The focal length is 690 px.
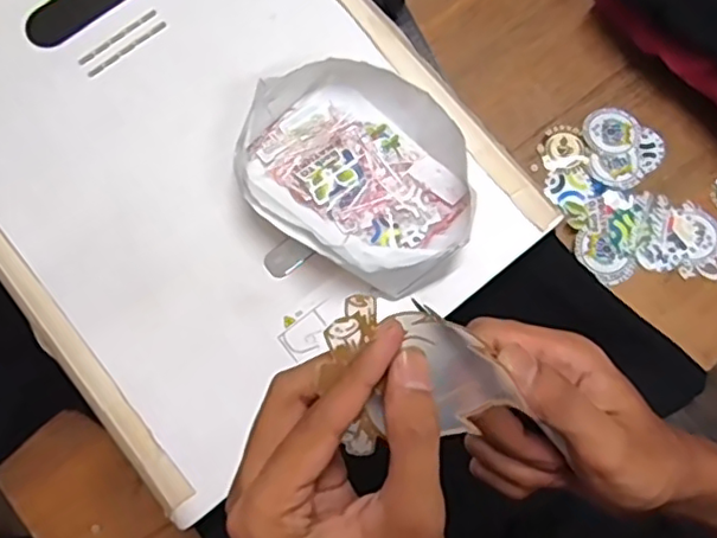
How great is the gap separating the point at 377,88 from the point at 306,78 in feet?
0.198

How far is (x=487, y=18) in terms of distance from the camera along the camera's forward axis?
31.57 inches

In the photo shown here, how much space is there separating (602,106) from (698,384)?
12.78 inches

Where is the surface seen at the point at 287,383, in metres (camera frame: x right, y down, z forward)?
(-0.029, 0.046, 0.281)

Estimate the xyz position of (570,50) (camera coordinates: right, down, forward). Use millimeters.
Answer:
(246, -254, 802)

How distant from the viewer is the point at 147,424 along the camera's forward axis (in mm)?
543

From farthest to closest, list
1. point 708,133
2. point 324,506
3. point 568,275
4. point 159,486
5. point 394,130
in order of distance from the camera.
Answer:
point 708,133, point 568,275, point 394,130, point 159,486, point 324,506

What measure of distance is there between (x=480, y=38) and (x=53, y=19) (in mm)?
452

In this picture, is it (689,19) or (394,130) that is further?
(689,19)

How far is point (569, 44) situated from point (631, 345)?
35.5cm

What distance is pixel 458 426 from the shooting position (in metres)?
0.282

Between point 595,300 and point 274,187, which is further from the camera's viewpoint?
point 595,300

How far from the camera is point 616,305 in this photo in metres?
0.689

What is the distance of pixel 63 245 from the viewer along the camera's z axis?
57.5cm

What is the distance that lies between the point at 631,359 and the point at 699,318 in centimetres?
10.2

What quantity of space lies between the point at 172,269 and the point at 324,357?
32.8 cm

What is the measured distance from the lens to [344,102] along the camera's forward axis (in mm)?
600

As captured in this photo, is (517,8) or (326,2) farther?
(517,8)

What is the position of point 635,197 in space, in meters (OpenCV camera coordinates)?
(0.300, -0.078, 0.749)

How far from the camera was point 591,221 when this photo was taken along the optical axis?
742mm

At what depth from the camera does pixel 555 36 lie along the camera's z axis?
80.2 cm

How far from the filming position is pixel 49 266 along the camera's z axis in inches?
22.48

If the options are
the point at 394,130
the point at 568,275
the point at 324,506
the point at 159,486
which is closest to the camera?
the point at 324,506
